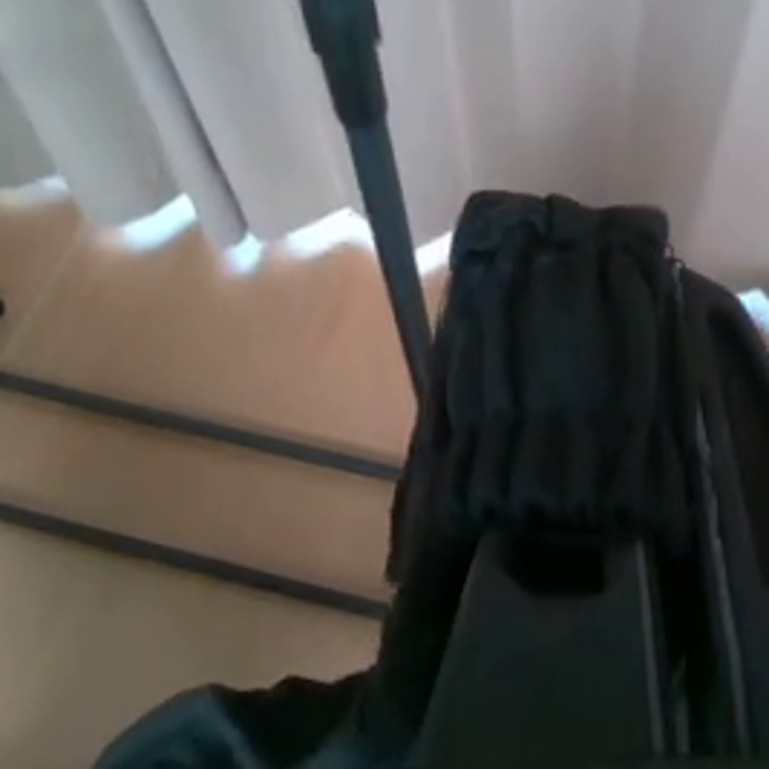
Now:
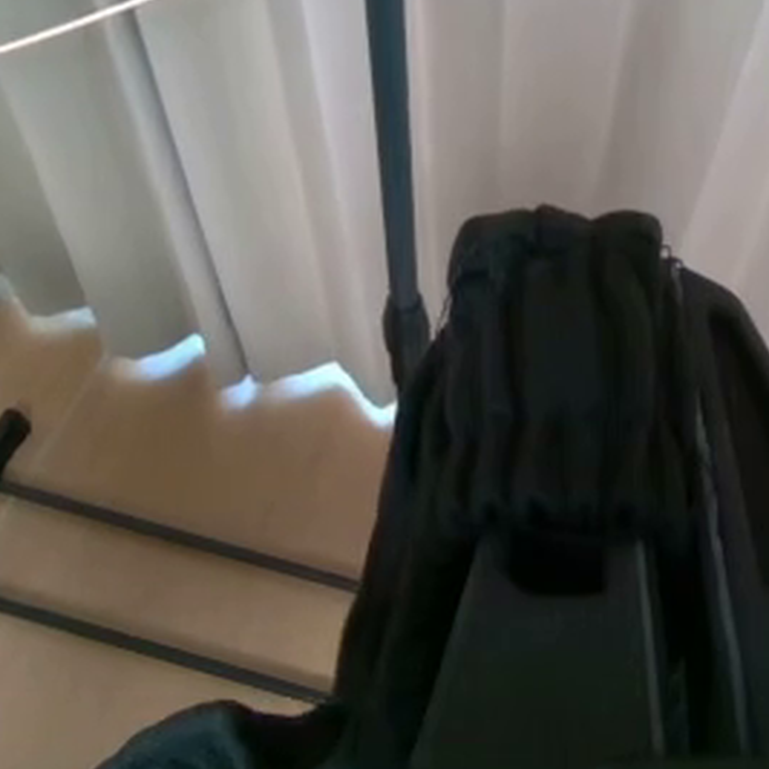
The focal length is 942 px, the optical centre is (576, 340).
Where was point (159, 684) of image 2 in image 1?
[154, 588]
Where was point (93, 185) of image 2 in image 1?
out of view
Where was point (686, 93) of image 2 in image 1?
out of view
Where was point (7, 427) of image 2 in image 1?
out of view
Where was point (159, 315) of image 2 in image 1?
[135, 168]
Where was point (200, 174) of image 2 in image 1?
out of view
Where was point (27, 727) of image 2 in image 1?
[6, 639]
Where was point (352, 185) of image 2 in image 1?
out of view
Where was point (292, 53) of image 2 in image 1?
out of view
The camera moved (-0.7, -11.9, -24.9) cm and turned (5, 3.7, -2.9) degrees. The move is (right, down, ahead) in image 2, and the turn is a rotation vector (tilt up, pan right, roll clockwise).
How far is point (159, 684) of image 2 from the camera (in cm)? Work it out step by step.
Match in image 1: (154, 588)
Lens distortion: small
With the camera's turn undone = (154, 588) rotated by (-5, -3.7, 2.9) degrees = (51, 663)
Shift in x = 51 − 159 = -108 px
Pixels from centre = 51 − 576 = -525 px
Depth = (focal length × move right − pixels from centre × move ahead) / shift = (942 × (-0.7) − (-525) × (-24.9)) / (-108) = (-659.4 − 13072.5) / (-108) = -13731.9 / (-108) = 127.1 cm
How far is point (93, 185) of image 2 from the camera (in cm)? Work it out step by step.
Match in image 1: out of view, so can't triangulate
Depth ≈ 127.8 cm
